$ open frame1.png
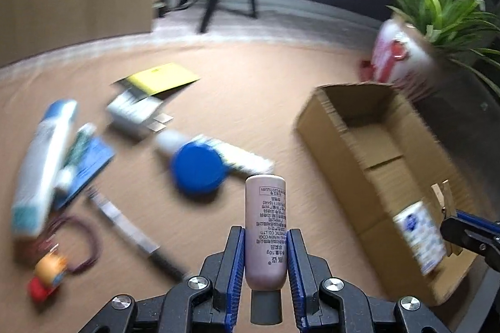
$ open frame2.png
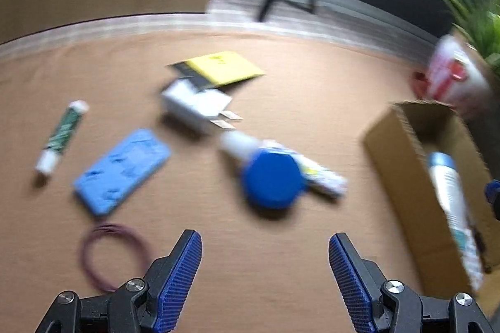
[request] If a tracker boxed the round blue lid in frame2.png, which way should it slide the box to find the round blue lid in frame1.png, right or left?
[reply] left
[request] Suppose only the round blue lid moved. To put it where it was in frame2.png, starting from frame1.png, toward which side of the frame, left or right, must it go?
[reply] right
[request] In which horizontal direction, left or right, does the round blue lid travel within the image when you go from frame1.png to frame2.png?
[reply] right
